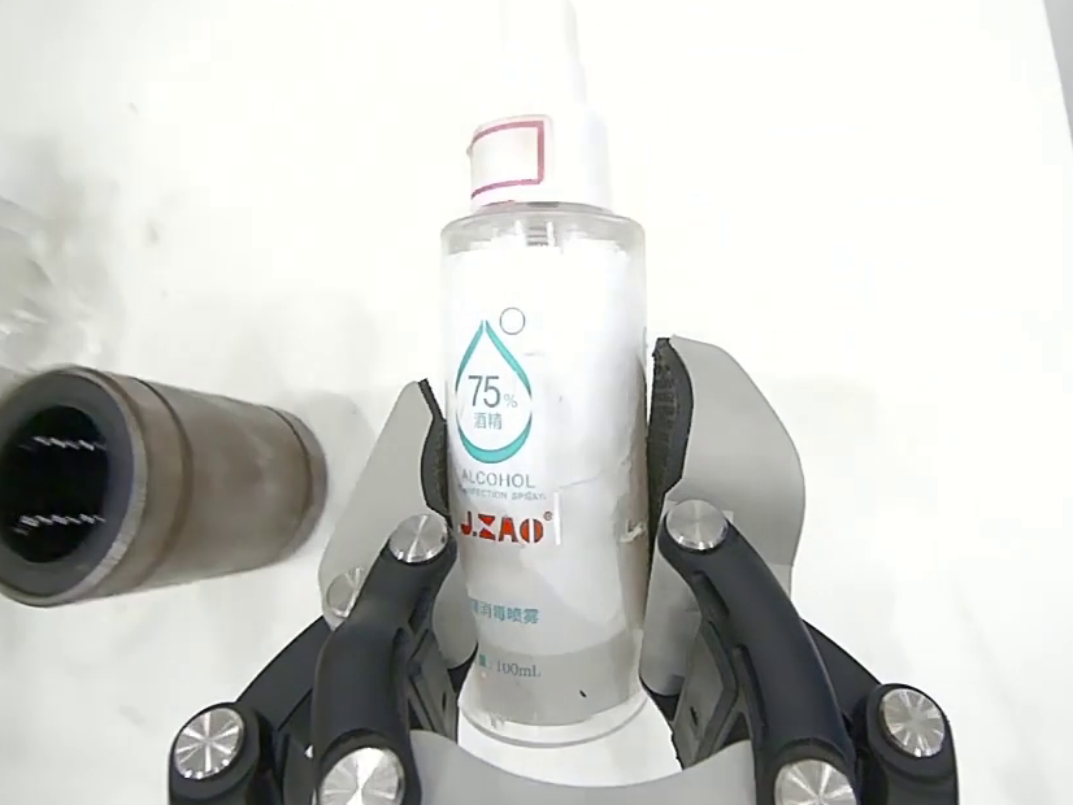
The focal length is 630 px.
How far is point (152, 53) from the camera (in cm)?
23.4
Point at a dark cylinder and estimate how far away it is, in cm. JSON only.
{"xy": [182, 471], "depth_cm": 13.9}
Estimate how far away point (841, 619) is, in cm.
17.1
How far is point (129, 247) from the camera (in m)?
0.220
